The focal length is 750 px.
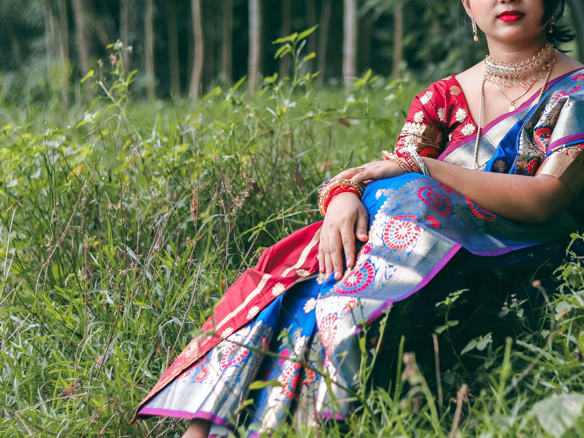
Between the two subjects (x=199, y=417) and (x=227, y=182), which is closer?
(x=199, y=417)

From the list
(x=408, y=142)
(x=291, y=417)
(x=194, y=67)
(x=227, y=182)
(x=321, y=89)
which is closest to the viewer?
(x=291, y=417)

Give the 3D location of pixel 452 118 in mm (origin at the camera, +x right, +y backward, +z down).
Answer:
(480, -2192, -299)

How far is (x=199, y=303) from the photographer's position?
2.56m

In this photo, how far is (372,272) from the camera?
72.0 inches

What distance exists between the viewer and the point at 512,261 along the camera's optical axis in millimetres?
1928

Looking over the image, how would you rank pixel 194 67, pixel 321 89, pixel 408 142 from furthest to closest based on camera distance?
1. pixel 194 67
2. pixel 321 89
3. pixel 408 142

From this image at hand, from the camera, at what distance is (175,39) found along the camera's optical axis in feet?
33.9

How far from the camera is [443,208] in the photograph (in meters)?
1.83

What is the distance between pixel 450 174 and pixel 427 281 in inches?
12.5

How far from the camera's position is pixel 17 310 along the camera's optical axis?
2777 mm

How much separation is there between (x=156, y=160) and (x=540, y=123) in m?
1.57

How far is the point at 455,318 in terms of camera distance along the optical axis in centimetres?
206

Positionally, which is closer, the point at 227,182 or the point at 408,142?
the point at 408,142

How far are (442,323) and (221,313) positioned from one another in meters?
0.60

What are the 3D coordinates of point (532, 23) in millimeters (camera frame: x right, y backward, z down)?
(674, -2003, -547)

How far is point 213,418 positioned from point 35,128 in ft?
8.56

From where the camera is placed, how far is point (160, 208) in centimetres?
288

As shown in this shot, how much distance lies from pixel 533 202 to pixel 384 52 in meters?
9.84

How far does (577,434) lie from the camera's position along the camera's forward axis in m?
1.51

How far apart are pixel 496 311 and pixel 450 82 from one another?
0.70 meters

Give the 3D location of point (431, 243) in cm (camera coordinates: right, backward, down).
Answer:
(34, -178, 6)

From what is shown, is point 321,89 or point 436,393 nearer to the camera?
point 436,393
